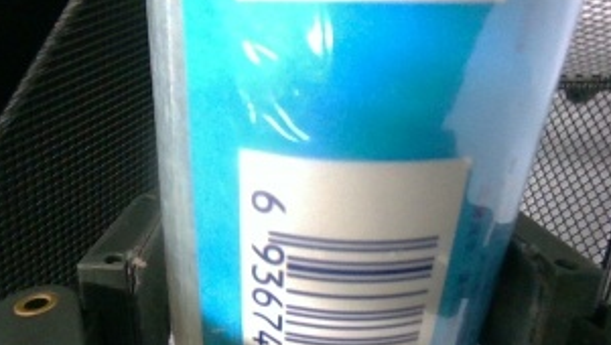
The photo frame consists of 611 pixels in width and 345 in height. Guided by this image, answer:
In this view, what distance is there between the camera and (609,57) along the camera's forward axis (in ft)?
0.598

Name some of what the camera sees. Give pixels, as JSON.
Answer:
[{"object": "tube", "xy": [350, 159]}]

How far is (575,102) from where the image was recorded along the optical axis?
19.9 centimetres

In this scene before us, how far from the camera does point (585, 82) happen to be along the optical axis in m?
0.196

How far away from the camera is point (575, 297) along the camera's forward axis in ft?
0.230

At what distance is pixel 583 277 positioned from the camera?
2.75 inches

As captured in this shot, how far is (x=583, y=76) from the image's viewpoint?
7.72 inches
